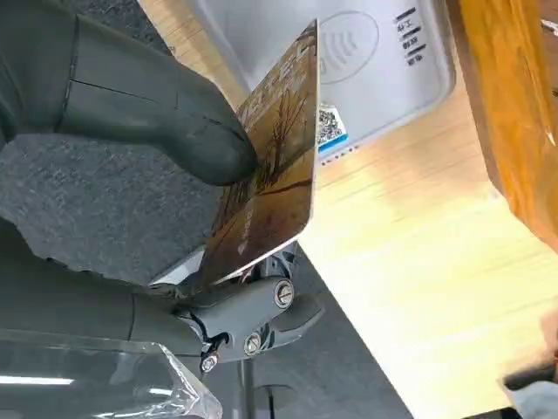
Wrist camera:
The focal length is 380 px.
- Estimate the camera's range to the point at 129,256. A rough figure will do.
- 114 centimeters, roughly.
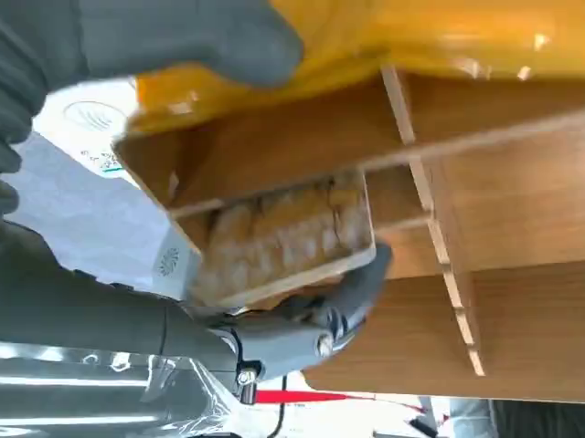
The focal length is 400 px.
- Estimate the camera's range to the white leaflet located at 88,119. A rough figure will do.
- 18 centimeters, roughly.
